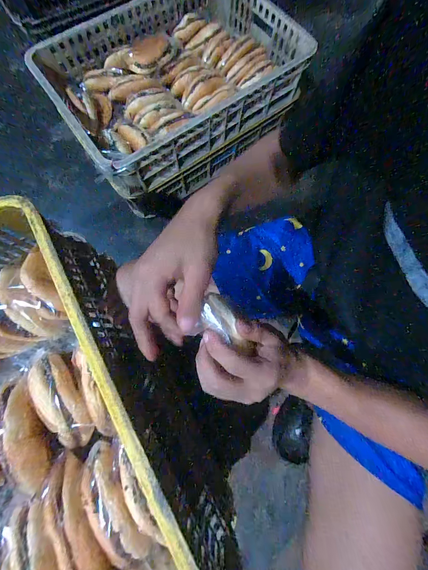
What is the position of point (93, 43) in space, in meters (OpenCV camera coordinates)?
(-0.314, -0.635, 0.591)

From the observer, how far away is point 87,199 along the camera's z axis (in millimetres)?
696

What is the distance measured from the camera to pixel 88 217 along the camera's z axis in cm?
72.0

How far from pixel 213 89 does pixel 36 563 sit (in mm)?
892

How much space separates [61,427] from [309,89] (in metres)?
0.93

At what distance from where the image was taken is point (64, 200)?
0.68m

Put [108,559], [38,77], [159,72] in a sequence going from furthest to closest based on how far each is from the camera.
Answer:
[159,72] > [38,77] > [108,559]

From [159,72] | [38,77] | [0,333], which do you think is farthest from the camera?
[159,72]

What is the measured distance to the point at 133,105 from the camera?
1.983ft

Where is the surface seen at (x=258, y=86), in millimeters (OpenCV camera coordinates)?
(106, -475, 538)

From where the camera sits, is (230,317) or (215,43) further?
(215,43)

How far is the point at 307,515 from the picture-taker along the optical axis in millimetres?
661

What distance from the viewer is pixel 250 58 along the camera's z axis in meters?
0.63

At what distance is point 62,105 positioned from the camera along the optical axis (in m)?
0.54

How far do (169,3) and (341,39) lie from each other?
0.48 m

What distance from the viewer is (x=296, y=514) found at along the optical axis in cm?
65.0

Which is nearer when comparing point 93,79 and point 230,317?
point 230,317

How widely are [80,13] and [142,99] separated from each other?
54.8 centimetres

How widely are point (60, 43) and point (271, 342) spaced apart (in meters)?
0.84

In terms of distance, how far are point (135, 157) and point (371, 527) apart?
1.16 metres

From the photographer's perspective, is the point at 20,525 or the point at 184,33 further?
the point at 184,33

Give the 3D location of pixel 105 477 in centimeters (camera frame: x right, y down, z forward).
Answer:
(-13.1, 22.6, 36.0)

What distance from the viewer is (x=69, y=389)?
383 millimetres
